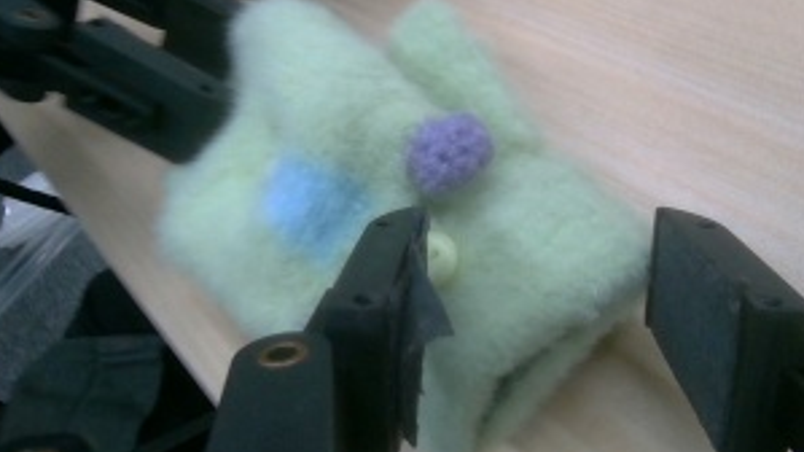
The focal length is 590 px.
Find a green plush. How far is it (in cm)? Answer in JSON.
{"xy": [367, 133], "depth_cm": 11.8}
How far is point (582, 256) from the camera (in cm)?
9.8
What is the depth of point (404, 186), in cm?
10.6
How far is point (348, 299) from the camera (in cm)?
7.0
